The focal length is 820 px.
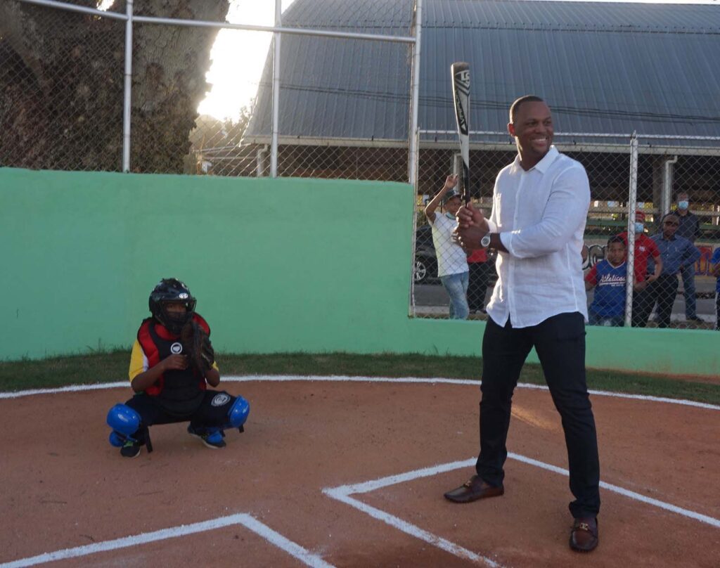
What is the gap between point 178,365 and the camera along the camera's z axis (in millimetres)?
5223

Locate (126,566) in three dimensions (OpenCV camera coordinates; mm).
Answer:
(-1036, 1254, 3635)

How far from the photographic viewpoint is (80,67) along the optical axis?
29.9ft

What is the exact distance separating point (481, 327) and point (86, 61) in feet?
17.4

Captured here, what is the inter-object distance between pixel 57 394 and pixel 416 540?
4242 mm

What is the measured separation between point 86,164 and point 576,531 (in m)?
7.00

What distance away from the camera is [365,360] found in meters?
8.78

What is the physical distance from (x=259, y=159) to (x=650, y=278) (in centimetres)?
490

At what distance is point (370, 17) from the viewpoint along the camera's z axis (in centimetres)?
1001

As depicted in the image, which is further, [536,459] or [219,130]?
[219,130]

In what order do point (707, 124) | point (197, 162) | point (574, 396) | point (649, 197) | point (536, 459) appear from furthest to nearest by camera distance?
point (707, 124) > point (649, 197) > point (197, 162) > point (536, 459) > point (574, 396)

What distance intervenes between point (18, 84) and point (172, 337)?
205 inches

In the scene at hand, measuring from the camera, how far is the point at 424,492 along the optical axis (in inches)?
184

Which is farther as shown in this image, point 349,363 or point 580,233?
point 349,363

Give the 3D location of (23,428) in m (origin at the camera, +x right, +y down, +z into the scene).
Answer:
(-2.46, 1.06, 5.99)

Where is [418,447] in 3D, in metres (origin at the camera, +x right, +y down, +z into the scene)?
(0.40, 1.12, 5.60)

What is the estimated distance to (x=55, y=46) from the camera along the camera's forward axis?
29.7ft

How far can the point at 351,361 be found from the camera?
869 centimetres

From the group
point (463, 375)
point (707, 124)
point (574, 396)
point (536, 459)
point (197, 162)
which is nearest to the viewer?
point (574, 396)

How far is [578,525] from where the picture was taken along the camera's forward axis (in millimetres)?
3986

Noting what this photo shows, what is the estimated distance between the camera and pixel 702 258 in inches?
496

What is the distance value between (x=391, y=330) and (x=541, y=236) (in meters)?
5.27
